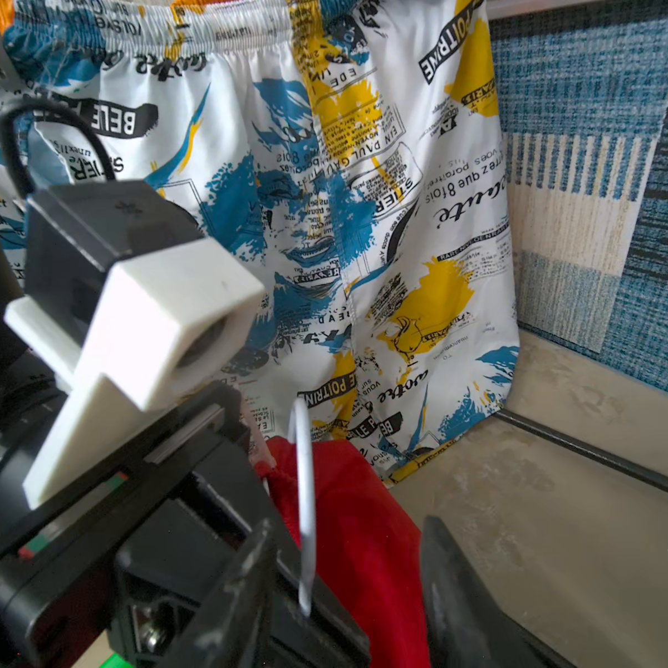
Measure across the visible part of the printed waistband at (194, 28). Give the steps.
True size: about 17.9 cm
Edges: (15, 28), (321, 28)
Size in the image = 321 - 15 = 306 px
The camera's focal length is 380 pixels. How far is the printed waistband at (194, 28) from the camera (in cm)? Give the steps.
Depth = focal length * true size / size in the image = 380 * 17.9 / 306 = 22.2 cm
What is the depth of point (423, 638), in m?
0.215
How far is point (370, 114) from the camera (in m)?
0.303
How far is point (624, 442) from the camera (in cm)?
40.0
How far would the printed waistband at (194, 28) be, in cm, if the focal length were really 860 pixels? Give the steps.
Depth = focal length * true size / size in the image = 860 * 17.9 / 306 = 50.3 cm
